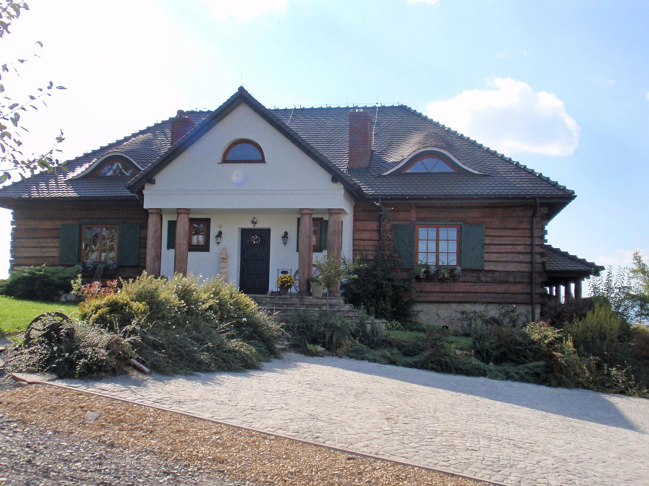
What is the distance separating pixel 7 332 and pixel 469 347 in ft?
27.5

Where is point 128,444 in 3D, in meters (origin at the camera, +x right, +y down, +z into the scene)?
(-1.62, 1.67, 4.36)

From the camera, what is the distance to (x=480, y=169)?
15.9m

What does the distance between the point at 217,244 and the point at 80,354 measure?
9.00 meters

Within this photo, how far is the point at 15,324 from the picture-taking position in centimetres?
934

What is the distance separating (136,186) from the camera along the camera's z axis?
14070 mm

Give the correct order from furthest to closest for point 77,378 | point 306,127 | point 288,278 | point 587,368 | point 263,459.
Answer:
point 306,127 > point 288,278 > point 587,368 > point 77,378 > point 263,459

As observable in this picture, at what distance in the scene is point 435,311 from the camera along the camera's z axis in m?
15.3

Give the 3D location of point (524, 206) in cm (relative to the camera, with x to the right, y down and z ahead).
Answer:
(585, -106, 1536)

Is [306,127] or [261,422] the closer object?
[261,422]

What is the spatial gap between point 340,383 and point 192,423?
2770 mm

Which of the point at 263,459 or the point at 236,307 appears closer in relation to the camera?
the point at 263,459

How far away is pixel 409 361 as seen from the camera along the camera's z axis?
9492mm

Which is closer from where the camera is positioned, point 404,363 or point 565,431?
point 565,431

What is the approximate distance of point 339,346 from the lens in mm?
10297

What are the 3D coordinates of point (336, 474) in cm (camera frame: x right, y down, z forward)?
(10, 182, 413)

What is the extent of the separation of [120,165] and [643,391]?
15.4 metres

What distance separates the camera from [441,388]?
7.74 metres

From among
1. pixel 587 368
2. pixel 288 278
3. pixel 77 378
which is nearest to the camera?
pixel 77 378

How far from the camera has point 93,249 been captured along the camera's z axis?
53.9 feet

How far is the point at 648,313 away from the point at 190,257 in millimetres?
12016

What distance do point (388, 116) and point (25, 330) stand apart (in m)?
14.6

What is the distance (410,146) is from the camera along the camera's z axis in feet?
55.1
